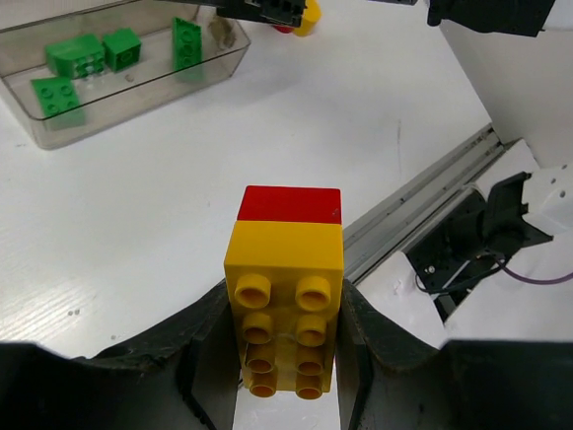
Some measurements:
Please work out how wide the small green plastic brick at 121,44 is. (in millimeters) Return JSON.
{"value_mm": 35}
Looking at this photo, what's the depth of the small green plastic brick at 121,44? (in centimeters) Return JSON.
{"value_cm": 37.7}
